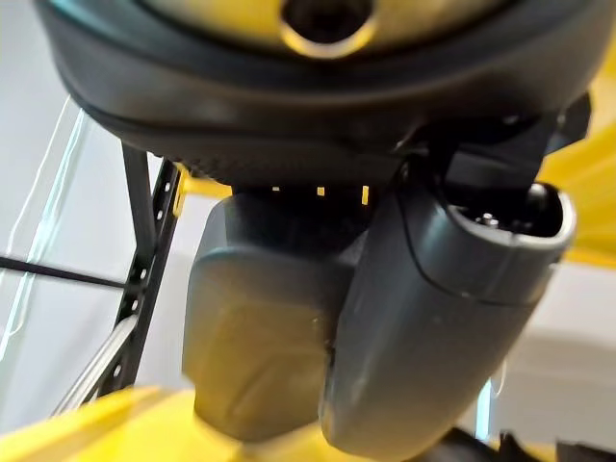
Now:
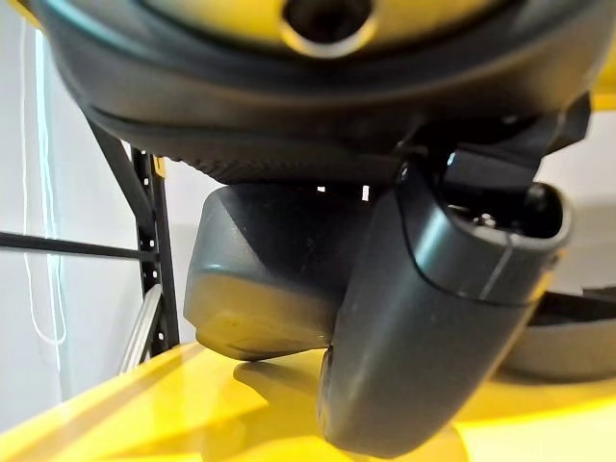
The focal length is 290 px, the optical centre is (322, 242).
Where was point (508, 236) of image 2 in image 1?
on the gripper
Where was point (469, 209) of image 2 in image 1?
on the gripper
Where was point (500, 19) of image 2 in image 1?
on the gripper
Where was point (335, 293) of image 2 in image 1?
moved
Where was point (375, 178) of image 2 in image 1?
on the gripper
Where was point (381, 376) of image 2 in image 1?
on the gripper
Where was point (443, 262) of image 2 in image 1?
on the gripper
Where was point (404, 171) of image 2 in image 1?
on the gripper
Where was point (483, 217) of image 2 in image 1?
on the gripper
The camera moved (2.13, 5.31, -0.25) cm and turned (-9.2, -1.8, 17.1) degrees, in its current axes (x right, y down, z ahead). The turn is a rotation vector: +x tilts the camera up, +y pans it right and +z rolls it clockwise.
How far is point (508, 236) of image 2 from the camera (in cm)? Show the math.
Same point in image 1: it moves with the camera, so can't triangulate
Depth by eye ≈ 5.4 cm
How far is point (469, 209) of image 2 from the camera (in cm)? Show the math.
Same point in image 1: it moves with the camera, so can't triangulate
Depth by eye ≈ 6.2 cm
